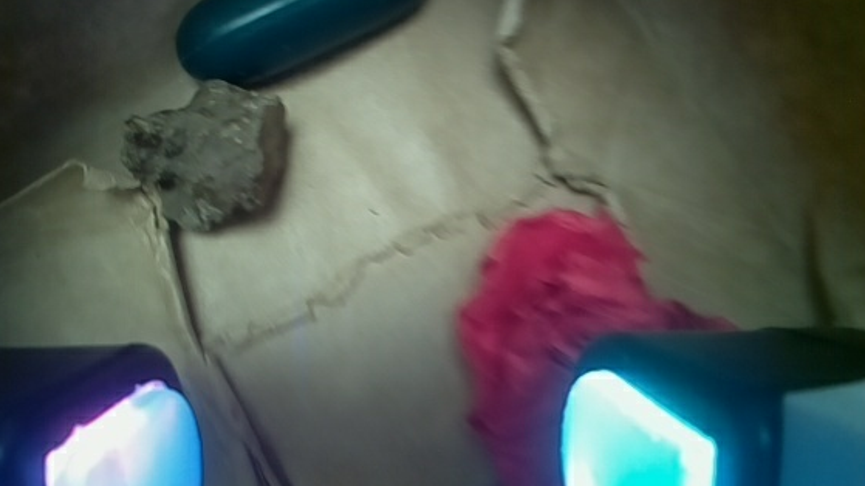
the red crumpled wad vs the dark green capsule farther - the dark green capsule
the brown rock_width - 3.5 cm
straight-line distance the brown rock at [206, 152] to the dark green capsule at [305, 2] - 4.7 cm
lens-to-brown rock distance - 11.3 cm
